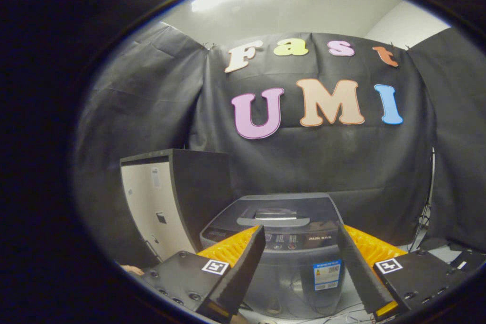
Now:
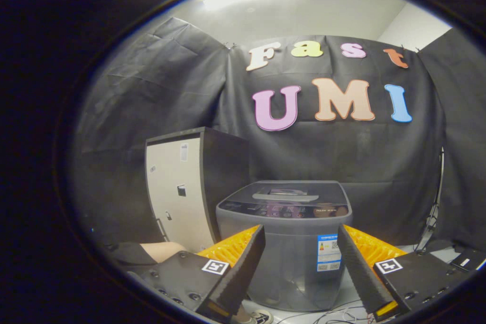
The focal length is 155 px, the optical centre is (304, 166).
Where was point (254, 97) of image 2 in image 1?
[233, 101]
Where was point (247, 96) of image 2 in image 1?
[226, 100]
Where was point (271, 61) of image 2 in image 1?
[252, 61]
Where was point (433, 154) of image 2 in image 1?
[424, 156]
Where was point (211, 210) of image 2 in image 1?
[195, 238]
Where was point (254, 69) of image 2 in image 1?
[233, 70]
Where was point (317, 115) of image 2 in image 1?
[303, 121]
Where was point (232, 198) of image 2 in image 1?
[215, 223]
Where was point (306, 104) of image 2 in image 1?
[290, 108]
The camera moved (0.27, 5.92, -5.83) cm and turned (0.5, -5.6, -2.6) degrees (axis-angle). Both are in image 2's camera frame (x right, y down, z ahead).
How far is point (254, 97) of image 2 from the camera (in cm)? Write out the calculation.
Match in image 1: (233, 101)
Lens distortion: too large to triangulate
Estimated depth ~ 81.3 cm
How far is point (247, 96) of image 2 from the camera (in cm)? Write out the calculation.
Match in image 1: (226, 100)
Lens distortion: too large to triangulate
Estimated depth ~ 81.9 cm
